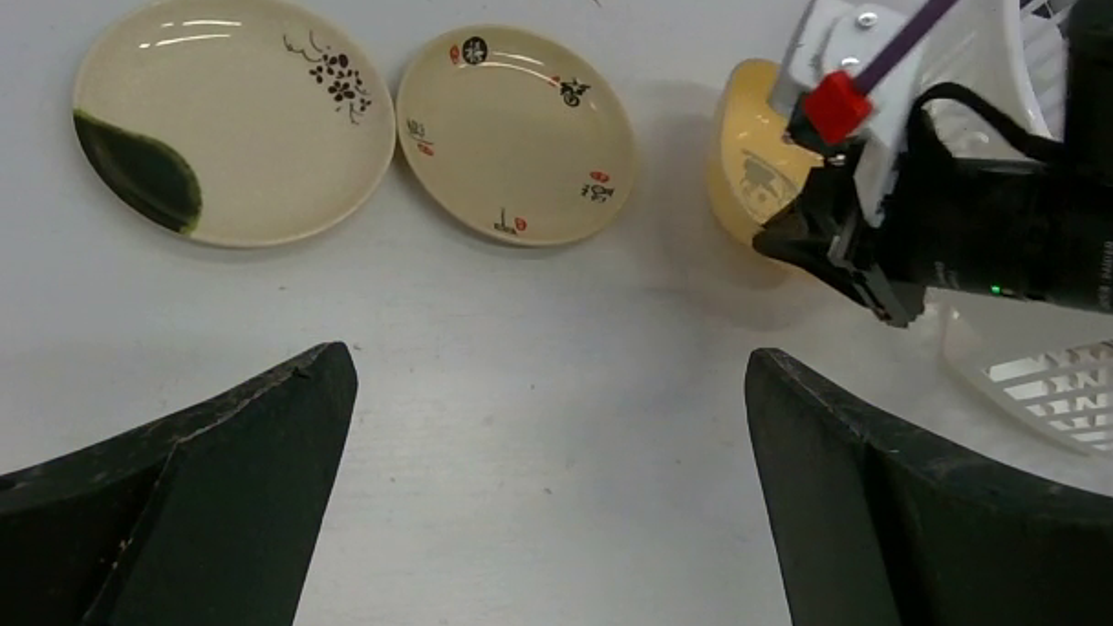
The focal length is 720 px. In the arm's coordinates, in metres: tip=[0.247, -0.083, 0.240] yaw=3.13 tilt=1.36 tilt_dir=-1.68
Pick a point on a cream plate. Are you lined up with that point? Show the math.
Cream plate: at (233, 112)
Going straight down, the gripper lands at: (364, 508)
Gap right in the picture: about -0.095 m
Gap up in the picture: about 0.193 m
Picture right, in the arm's axes = (cos(yaw), sin(yaw)) = (cos(3.13), sin(3.13)) = (-1.000, 0.012)
Picture up, in the arm's axes = (-sin(yaw), cos(yaw)) = (-0.012, -1.000)
Move = gap right * picture right + gap up * picture up = -0.095 * (-1.000, 0.012) + 0.193 * (-0.012, -1.000) = (0.093, -0.194) m
New position = tip + move = (0.247, -0.083) + (0.093, -0.194) = (0.340, -0.277) m
Length of the move = sqrt(0.093^2 + (-0.194)^2) = 0.215 m
Lined up (within 0.02 m)? 0.215 >= 0.02, so no
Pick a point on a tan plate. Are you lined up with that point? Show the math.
Tan plate: at (517, 134)
Going straight down, the gripper lands at: (364, 508)
Gap right in the picture: about 0.061 m
Gap up in the picture: about 0.225 m
Picture right, in the arm's axes = (cos(yaw), sin(yaw)) = (cos(3.13), sin(3.13)) = (-1.000, 0.012)
Picture up, in the arm's axes = (-sin(yaw), cos(yaw)) = (-0.012, -1.000)
Move = gap right * picture right + gap up * picture up = 0.061 * (-1.000, 0.012) + 0.225 * (-0.012, -1.000) = (-0.064, -0.224) m
New position = tip + move = (0.247, -0.083) + (-0.064, -0.224) = (0.183, -0.307) m
Length of the move = sqrt((-0.064)^2 + (-0.224)^2) = 0.233 m
Lined up (within 0.02 m)? 0.233 >= 0.02, so no
